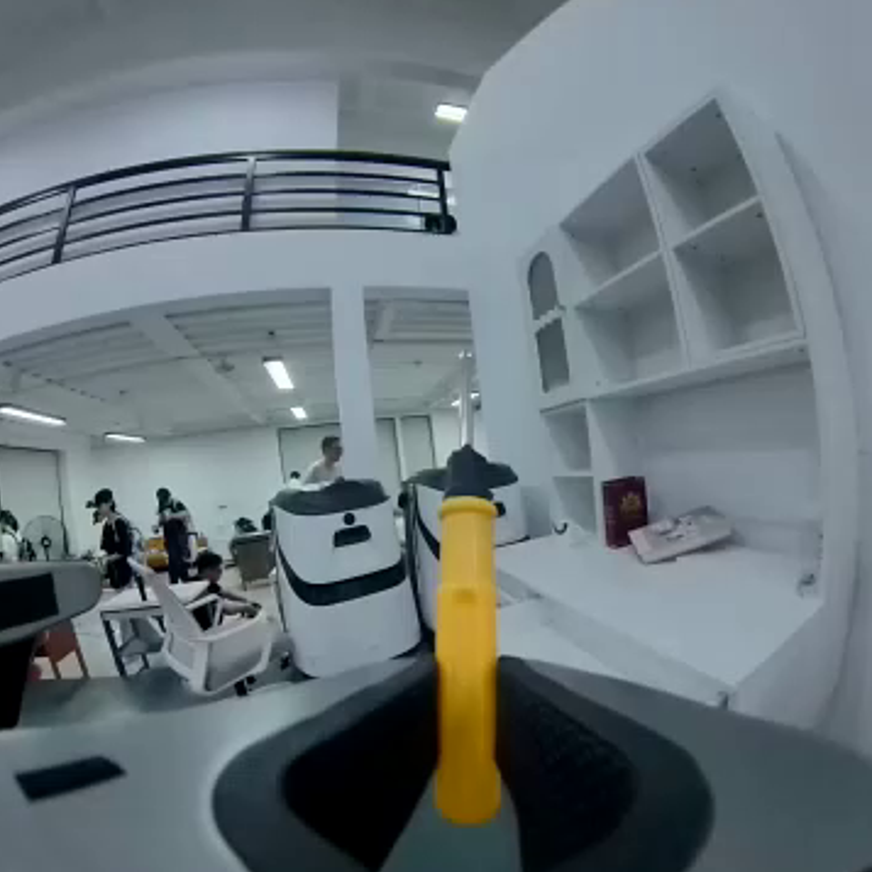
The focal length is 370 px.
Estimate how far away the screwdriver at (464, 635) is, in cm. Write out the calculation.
True size ≈ 1.8 cm
Edges: (437, 635), (498, 637)
Size in pixels = sqrt((498 - 437)^2 + (637 - 635)^2) = 61 px
Depth = focal length * true size / size in pixels = 370 * 1.8 / 61 = 10.9 cm
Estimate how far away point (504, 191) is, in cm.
186.8
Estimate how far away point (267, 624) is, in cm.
139.8
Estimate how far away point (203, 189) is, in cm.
203.5
